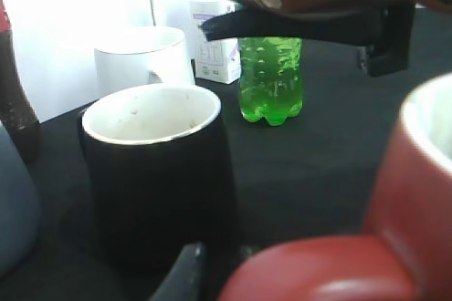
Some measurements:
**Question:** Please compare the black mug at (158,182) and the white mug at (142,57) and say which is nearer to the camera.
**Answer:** The black mug.

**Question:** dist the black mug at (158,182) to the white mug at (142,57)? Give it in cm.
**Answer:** About 16.1 cm.

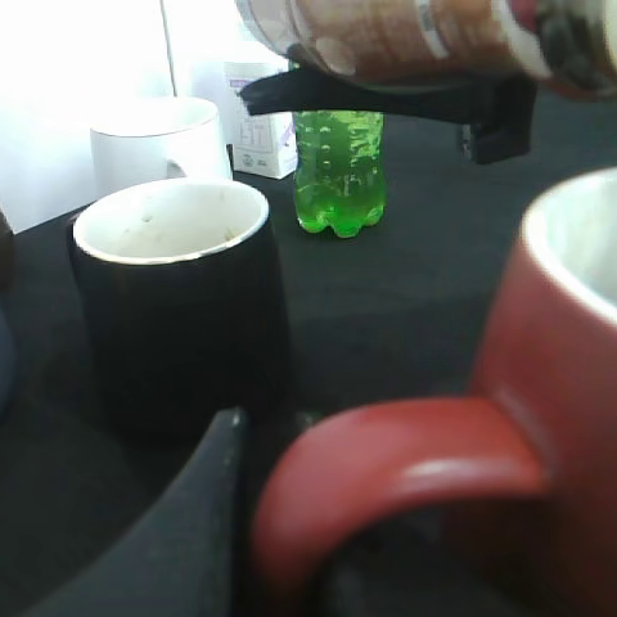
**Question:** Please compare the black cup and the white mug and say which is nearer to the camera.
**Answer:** The black cup.

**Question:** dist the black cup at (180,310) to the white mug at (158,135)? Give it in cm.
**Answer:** About 16.2 cm.

